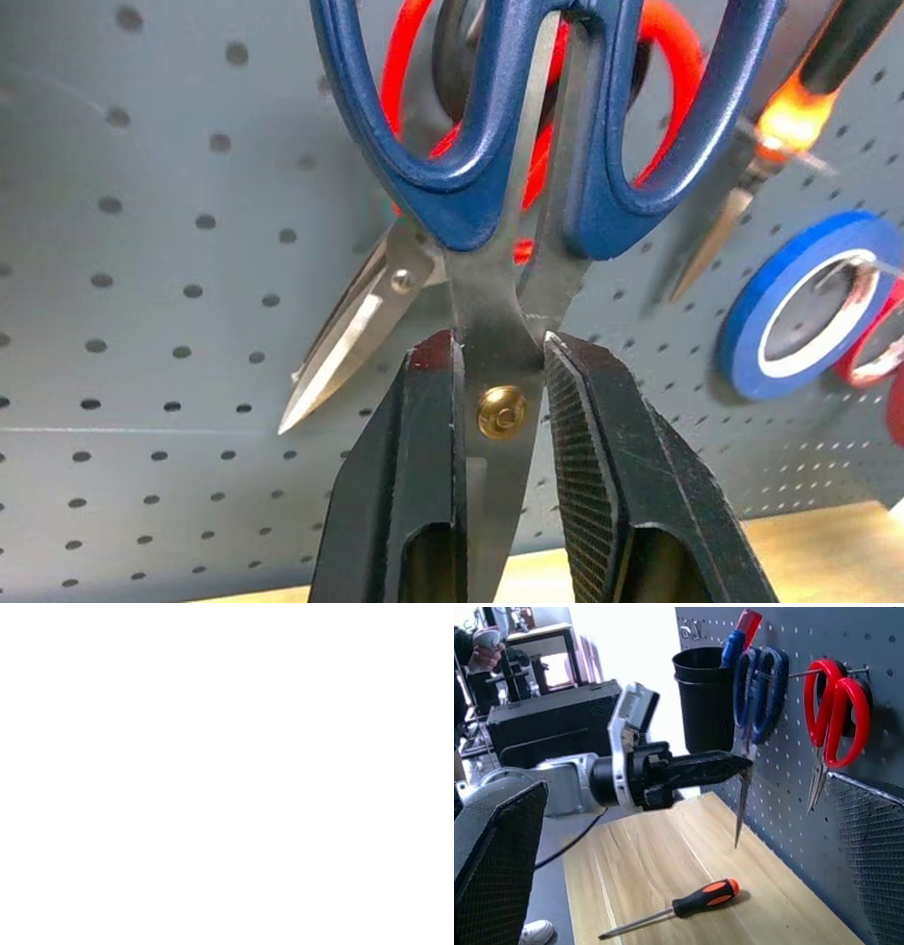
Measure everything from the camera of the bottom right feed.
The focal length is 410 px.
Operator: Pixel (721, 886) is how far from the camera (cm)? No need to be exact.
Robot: About 51 cm from the camera.
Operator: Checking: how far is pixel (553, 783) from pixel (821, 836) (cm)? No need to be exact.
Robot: About 31 cm.
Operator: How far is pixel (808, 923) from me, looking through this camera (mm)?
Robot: It's about 459 mm away.
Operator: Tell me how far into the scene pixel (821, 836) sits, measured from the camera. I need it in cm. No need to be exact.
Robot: 49 cm from the camera.
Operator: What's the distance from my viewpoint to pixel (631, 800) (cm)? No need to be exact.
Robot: The camera is 37 cm from pixel (631, 800).
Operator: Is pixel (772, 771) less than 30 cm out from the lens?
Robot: no
